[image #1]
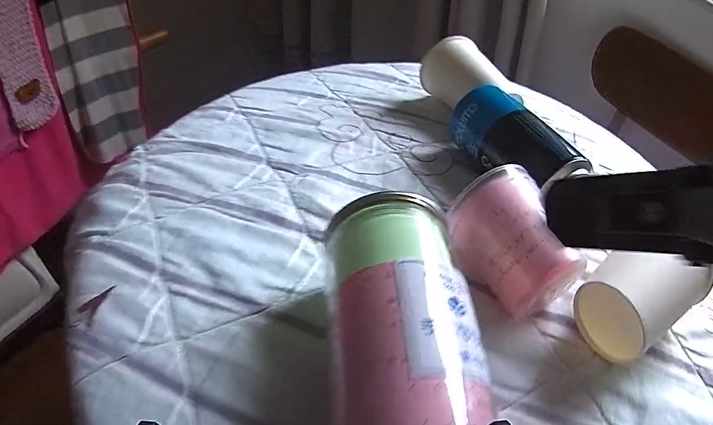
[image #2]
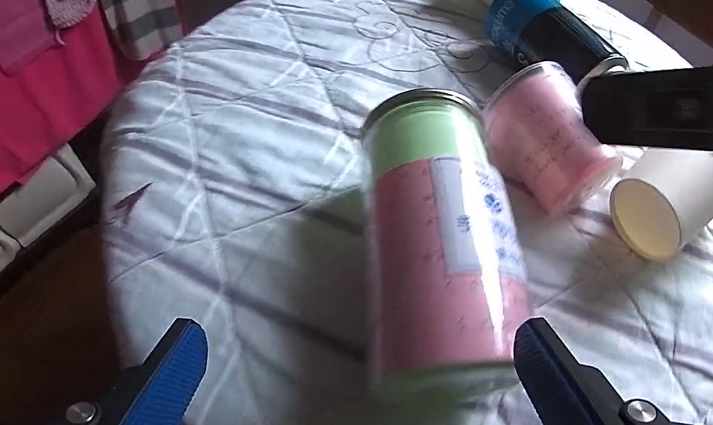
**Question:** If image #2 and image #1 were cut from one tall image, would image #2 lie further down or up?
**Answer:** Down.

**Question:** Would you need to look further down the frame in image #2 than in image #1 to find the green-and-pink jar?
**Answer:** No.

